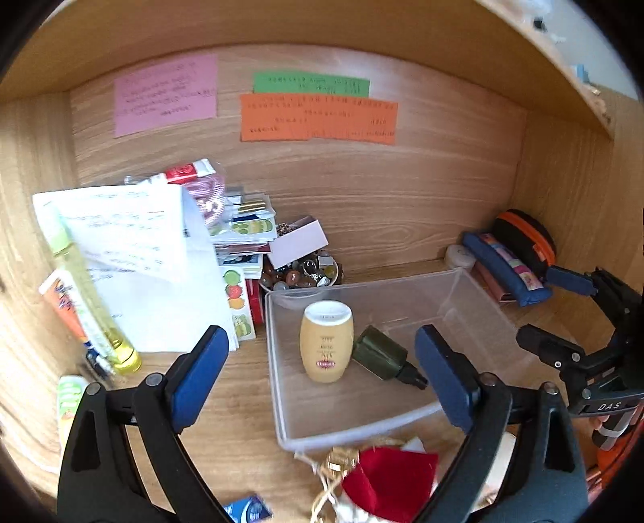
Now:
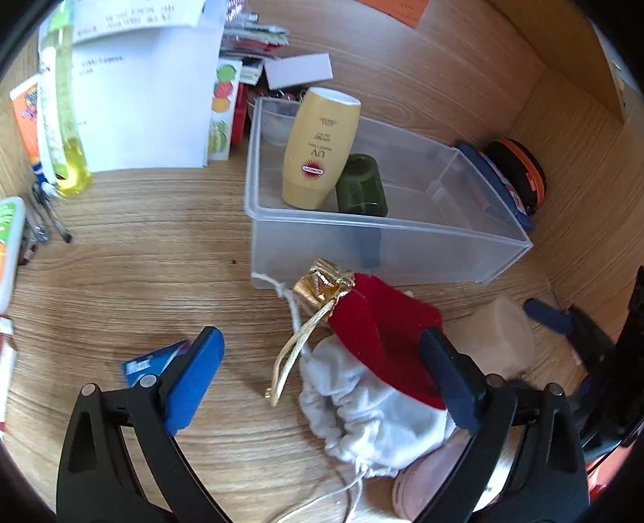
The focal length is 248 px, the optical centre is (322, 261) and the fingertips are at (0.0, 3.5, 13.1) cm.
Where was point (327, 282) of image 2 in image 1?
[336, 468]
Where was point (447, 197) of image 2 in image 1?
[457, 316]
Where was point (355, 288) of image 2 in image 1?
[359, 464]
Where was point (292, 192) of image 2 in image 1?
[313, 375]
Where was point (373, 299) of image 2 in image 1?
[376, 467]
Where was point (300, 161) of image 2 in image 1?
[314, 361]
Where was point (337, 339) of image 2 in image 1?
[350, 497]
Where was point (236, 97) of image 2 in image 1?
[247, 292]
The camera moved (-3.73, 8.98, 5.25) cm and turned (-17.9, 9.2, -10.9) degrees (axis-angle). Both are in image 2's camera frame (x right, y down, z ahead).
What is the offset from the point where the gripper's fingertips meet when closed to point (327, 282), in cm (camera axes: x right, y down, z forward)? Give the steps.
Same point in image 1: (336, 468)
Lens distortion: too large to triangulate
Estimated depth ≈ 11.7 cm
Right of the camera = (x - centre x) · depth / focal length = (327 - 322) · 11.7 / 248 = 0.2 cm
Down from the camera = (y - centre y) · depth / focal length = (282 - 261) · 11.7 / 248 = 1.0 cm
From the fingertips = (right, down, depth) - fingertips = (0.2, 1.0, 11.7) - (0.0, 3.5, 13.1) = (0.2, -2.5, -1.4) cm
Would closing now pinch that exact spot? no
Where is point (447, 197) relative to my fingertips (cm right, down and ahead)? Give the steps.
Same point in image 1: (457, 316)
Lens distortion: too large to triangulate
Estimated depth ≈ 29.2 cm
Right of the camera ≈ 16.5 cm
Down from the camera ≈ -8.5 cm
From the fingertips = (right, down, depth) - fingertips = (16.5, -8.5, 29.2) - (0.0, 3.5, 13.1) = (16.5, -12.0, 16.1) cm
Would closing now pinch that exact spot? no
